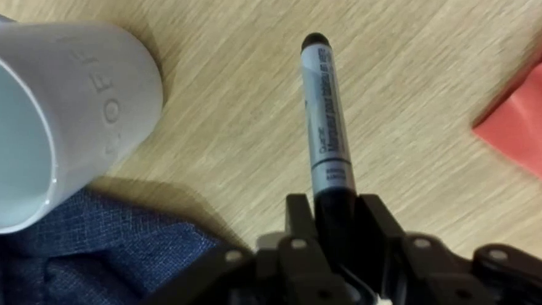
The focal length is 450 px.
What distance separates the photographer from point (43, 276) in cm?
31.5

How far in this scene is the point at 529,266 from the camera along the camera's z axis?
0.117 meters

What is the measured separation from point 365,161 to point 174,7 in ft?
0.498

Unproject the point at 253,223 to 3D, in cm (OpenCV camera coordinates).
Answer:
(-1.2, 5.0, 31.6)

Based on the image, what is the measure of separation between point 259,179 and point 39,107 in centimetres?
15.8

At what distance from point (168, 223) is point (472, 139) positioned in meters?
0.199

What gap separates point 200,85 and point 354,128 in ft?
0.331

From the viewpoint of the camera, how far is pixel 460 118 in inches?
10.59

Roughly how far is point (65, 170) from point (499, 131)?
0.226 metres

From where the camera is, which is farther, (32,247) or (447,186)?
(32,247)

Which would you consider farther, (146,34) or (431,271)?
(146,34)

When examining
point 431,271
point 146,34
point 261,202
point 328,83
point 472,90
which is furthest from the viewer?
point 261,202

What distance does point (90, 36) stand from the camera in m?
0.234

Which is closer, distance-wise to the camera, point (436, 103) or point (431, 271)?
point (431, 271)

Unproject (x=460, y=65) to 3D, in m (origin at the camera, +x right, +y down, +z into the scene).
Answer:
(0.105, -0.048, 0.260)

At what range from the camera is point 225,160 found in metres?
0.305

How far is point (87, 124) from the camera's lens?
202 millimetres

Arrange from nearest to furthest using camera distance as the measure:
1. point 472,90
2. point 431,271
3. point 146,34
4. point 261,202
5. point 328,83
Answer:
point 431,271, point 328,83, point 472,90, point 146,34, point 261,202

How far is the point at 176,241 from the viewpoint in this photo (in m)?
0.330

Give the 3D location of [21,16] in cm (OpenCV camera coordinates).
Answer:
(-16.7, -9.0, 30.0)

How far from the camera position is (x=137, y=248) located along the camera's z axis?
1.108 feet

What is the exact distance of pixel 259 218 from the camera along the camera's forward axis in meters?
0.314
